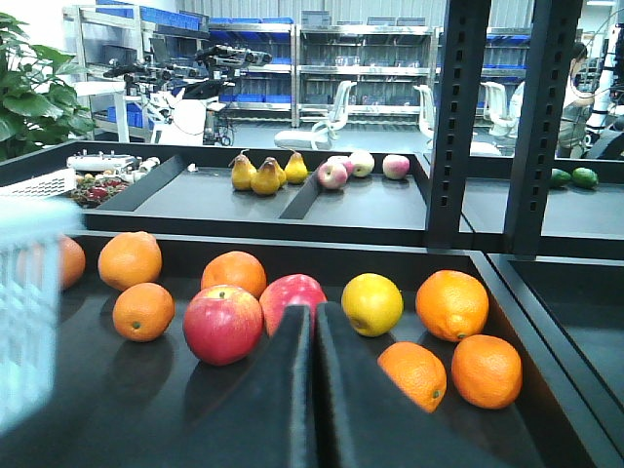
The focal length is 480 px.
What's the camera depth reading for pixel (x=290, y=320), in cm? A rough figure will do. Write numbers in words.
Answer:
Eleven centimetres
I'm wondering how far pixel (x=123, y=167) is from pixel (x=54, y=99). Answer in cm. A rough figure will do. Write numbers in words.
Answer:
One hundred twenty-six centimetres
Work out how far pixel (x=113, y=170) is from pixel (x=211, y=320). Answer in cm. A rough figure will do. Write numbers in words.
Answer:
One hundred one centimetres
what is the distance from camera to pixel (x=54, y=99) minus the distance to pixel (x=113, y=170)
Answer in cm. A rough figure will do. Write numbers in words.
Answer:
Ninety-six centimetres
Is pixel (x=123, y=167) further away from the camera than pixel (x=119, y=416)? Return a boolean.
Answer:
True
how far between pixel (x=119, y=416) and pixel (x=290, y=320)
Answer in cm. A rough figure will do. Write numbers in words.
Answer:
Forty-eight centimetres
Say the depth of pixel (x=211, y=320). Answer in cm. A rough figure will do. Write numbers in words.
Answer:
Fifty-six centimetres
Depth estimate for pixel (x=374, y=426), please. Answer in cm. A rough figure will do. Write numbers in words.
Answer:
Seven centimetres
